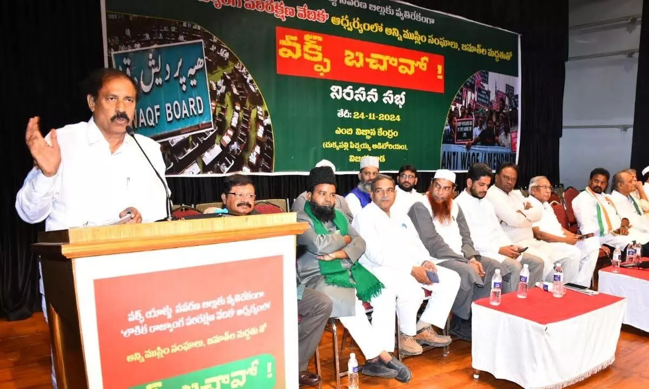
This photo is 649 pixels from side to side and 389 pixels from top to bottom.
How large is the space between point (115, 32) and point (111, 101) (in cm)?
249

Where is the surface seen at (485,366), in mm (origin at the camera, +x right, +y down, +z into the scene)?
(919, 984, 2816)

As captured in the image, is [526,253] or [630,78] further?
[630,78]

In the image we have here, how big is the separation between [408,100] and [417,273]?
11.0 feet

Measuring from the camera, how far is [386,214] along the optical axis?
3.44 m

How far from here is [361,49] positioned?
562cm

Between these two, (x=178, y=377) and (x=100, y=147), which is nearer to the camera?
(x=178, y=377)

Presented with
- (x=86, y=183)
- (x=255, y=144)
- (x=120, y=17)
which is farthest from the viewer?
(x=255, y=144)

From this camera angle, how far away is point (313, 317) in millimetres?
2631

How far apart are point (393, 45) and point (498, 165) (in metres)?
2.53

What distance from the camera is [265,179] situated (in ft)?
16.5

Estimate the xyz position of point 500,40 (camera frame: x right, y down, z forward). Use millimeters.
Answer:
(2549, -2228, 7137)

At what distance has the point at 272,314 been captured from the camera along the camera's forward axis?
1.62 m

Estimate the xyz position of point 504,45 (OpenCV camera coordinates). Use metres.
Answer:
(2.63, -2.18, 7.20)

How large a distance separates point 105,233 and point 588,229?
16.9ft

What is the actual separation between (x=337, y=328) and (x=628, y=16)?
765cm

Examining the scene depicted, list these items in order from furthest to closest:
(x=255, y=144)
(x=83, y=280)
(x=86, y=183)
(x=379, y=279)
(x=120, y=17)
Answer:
(x=255, y=144) > (x=120, y=17) > (x=379, y=279) > (x=86, y=183) > (x=83, y=280)

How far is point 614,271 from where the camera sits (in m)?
3.78

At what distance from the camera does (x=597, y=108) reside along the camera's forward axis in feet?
28.5

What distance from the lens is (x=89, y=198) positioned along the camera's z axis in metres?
1.87

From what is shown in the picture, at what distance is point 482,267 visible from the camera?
3758 mm

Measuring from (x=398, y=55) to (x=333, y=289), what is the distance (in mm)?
3988

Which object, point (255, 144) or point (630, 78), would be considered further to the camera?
point (630, 78)
